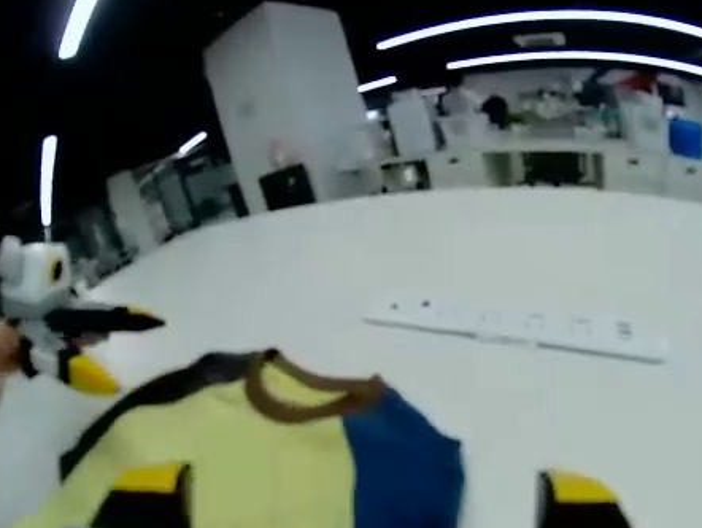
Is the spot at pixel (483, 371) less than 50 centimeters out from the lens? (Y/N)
Y

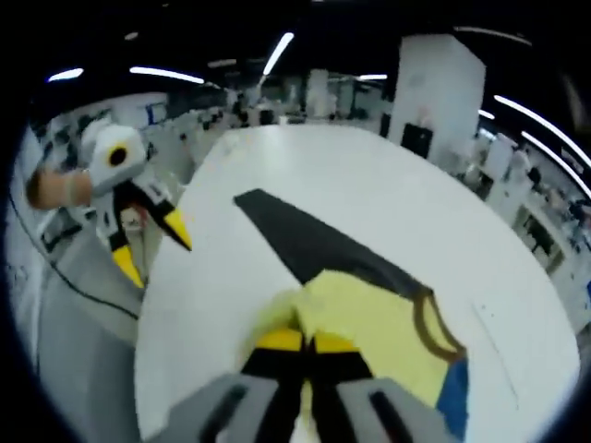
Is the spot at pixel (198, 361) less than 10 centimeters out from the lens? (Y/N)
N

